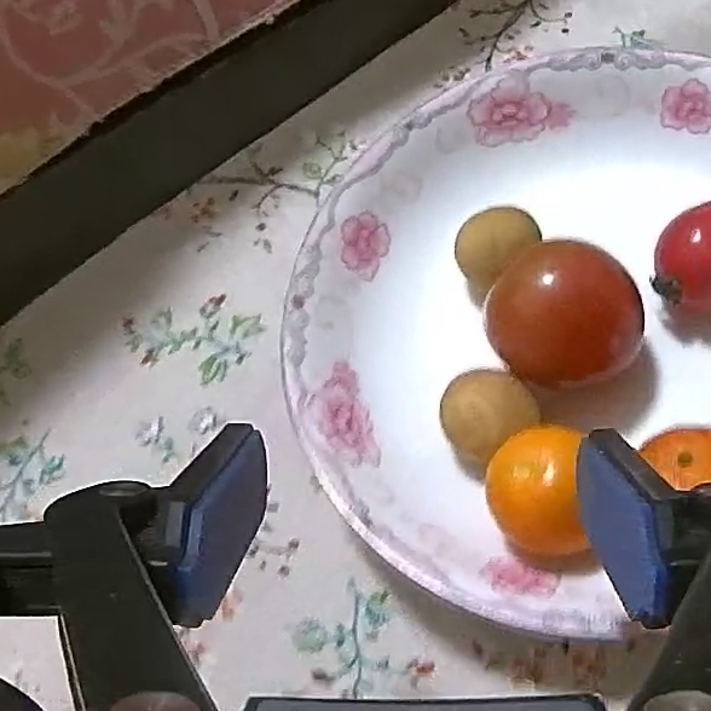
Question: Which half of the picture (right or left) would you mask so that the part of the plate at pixel x=607, y=145 disappears?
Answer: right

Question: Assuming grippers parked at each side edge of the image and the closer one picks things up, will the left gripper pick up the red tomato at pixel x=566, y=308?
Answer: no

